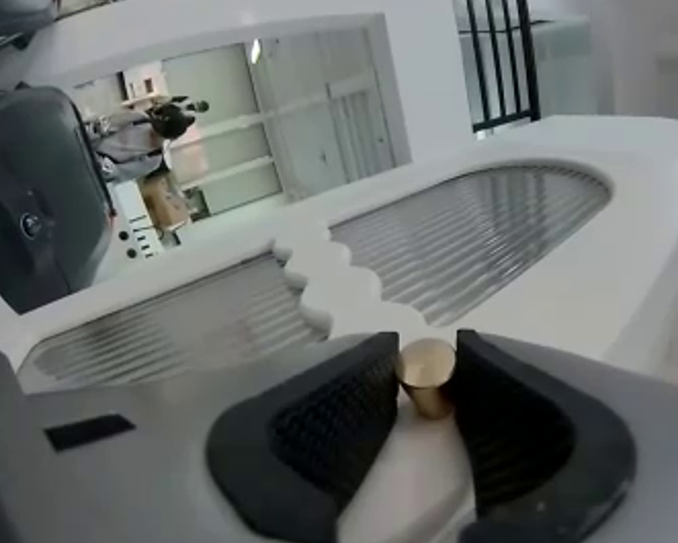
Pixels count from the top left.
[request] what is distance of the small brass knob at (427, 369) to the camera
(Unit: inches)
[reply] It's 4.2 in away.
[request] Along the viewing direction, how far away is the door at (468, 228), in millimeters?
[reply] Close to 210 mm.
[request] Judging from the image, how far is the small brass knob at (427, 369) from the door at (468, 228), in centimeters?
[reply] Best guess: 13.7 cm.
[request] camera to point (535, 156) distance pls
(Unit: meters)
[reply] Estimated at 0.280 m.
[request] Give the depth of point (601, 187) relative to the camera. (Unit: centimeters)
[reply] Depth: 19.1 cm.
